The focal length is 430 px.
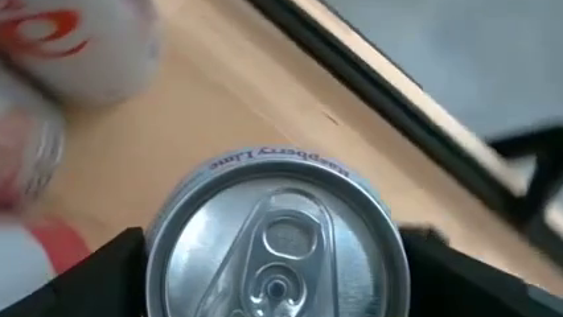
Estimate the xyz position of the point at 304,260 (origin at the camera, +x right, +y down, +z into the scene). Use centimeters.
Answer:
(0.5, 2.1, 9.0)

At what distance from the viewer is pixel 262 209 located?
0.295 feet

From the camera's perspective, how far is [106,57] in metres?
0.160

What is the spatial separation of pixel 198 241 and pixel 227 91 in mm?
282

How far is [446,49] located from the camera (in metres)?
1.277

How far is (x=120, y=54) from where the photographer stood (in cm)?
16.8

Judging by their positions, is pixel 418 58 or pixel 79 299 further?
pixel 418 58

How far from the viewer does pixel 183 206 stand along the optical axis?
8.6 centimetres

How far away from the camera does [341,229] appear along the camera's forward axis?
0.092 m

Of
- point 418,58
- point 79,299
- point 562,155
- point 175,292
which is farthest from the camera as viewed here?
point 418,58

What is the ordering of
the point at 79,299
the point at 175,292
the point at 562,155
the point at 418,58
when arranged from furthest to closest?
the point at 418,58
the point at 562,155
the point at 175,292
the point at 79,299

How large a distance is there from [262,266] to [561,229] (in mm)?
381

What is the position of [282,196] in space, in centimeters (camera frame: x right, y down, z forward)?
(0.0, 0.8, 9.1)

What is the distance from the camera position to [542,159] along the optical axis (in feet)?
1.210

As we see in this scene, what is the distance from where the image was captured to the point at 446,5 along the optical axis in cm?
129.4

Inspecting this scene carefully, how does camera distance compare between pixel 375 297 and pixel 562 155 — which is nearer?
pixel 375 297

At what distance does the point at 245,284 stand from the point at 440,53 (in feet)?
4.294

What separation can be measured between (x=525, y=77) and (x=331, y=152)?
1167 millimetres

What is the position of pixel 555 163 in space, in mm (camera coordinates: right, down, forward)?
(215, 4, 359)

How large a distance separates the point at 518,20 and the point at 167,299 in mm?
1494

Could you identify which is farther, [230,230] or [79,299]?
[230,230]

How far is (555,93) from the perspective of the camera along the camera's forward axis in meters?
1.319

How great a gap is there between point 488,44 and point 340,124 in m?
1.114
